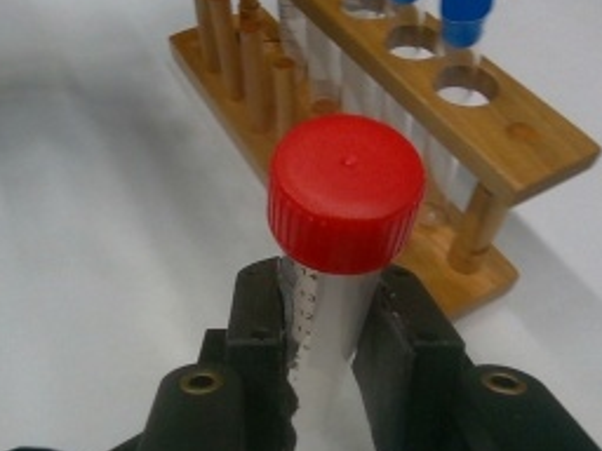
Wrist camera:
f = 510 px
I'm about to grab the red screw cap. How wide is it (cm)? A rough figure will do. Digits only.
2
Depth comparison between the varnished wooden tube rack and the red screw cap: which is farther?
varnished wooden tube rack
